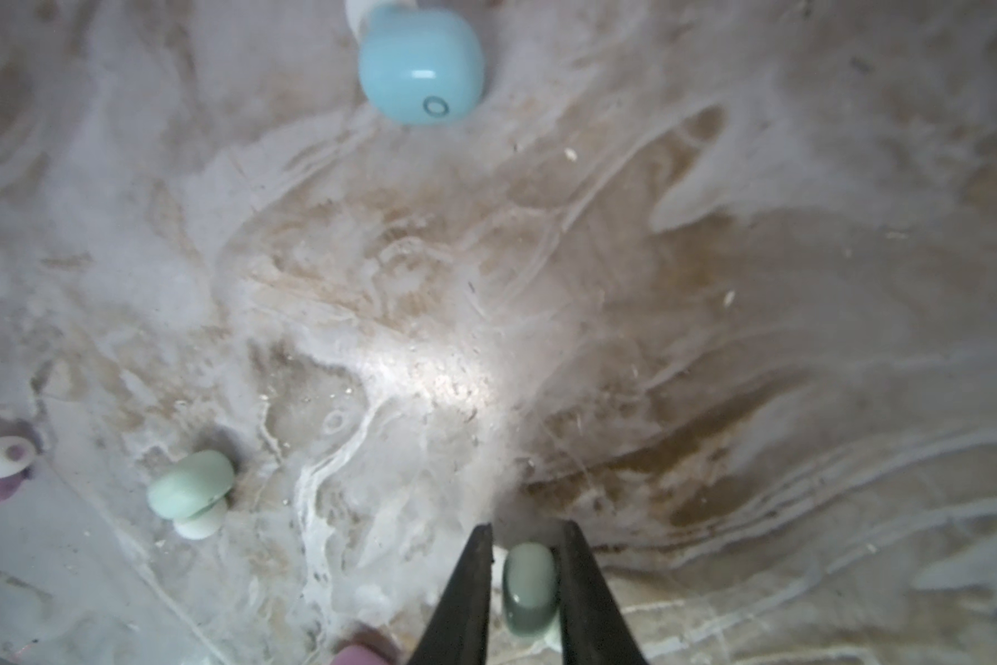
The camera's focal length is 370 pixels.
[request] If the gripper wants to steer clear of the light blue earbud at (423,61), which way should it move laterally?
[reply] Right
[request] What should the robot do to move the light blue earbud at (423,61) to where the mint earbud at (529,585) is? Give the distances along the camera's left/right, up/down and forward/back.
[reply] Right 1in, down 4in, forward 1in
